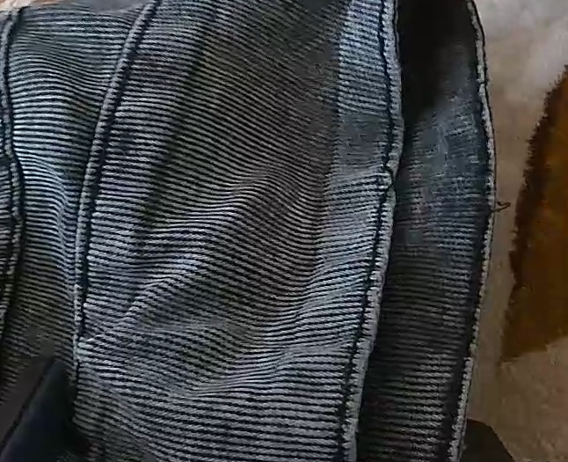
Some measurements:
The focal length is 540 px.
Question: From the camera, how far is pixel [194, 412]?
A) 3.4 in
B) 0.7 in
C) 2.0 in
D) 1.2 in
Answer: A) 3.4 in

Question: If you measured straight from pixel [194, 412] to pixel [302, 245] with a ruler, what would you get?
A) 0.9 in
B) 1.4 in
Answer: B) 1.4 in

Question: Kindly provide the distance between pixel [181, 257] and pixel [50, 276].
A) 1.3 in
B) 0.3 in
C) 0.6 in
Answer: A) 1.3 in

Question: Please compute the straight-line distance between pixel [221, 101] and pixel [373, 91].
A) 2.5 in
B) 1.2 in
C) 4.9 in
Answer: B) 1.2 in

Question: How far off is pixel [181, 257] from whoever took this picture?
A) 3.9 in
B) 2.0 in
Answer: A) 3.9 in

